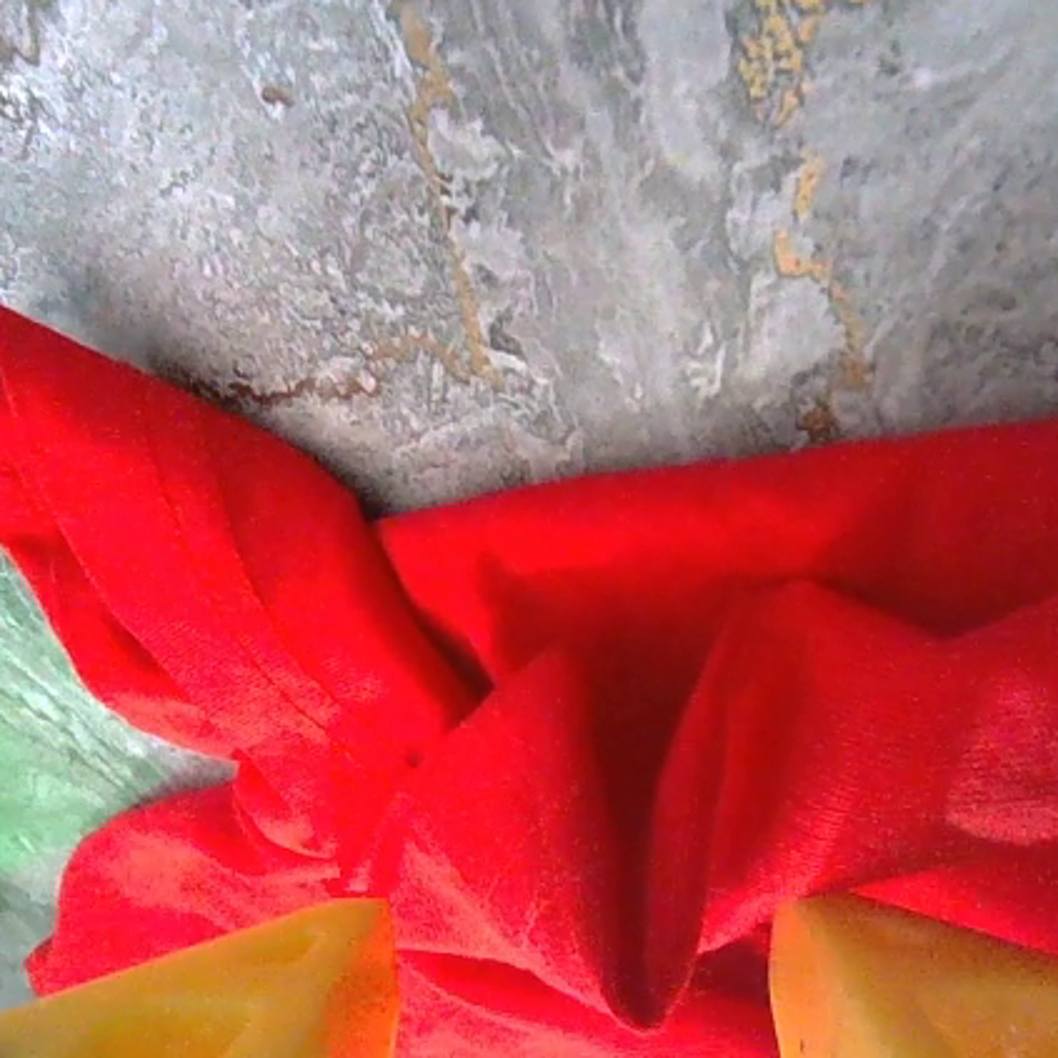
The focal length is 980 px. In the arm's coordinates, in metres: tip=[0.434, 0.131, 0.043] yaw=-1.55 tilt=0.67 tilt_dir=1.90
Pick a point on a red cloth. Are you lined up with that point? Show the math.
Red cloth: at (1016, 681)
Spot straight below the gripper: (584, 938)
Gap right in the image ≈ 0.028 m
Gap up in the image ≈ 0.036 m
Image right, in the arm's axes = (cos(yaw), sin(yaw)) = (cos(-1.55), sin(-1.55)) = (0.021, -1.000)
Image up, in the arm's axes = (-sin(yaw), cos(yaw)) = (1.000, 0.021)
Move = gap right · image right + gap up · image up = 0.028 · (0.021, -1.000) + 0.036 · (1.000, 0.021) = (0.037, -0.027) m
Target = tip + move = (0.434, 0.131) + (0.037, -0.027) = (0.471, 0.104) m
Distance to move = √(0.037² + (-0.027)²) = 0.046 m
Lined up (within 0.02 m)? 0.046 ≥ 0.02, so no
